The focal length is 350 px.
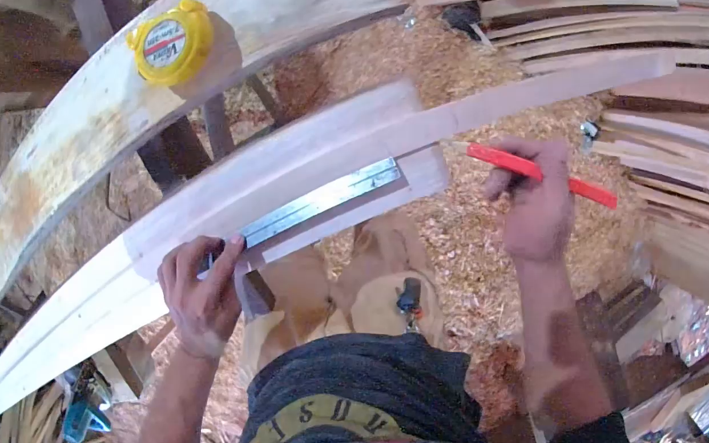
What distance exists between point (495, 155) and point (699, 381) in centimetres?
172.6

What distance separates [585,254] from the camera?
4.006ft

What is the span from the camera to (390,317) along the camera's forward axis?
0.529 meters

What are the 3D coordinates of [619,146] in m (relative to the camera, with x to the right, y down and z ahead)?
(0.990, -0.343, 1.052)

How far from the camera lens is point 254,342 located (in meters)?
0.574

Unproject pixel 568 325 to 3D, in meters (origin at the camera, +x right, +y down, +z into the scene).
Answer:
(0.210, 0.096, 0.288)

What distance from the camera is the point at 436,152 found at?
0.374 metres

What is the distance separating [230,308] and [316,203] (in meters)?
0.159

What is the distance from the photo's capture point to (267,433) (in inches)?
10.78

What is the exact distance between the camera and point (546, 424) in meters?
0.296

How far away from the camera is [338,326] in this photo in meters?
0.526

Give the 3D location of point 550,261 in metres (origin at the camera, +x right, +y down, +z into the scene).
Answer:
(0.169, 0.030, 0.271)

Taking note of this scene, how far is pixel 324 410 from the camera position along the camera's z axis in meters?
0.281

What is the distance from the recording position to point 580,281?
1242mm
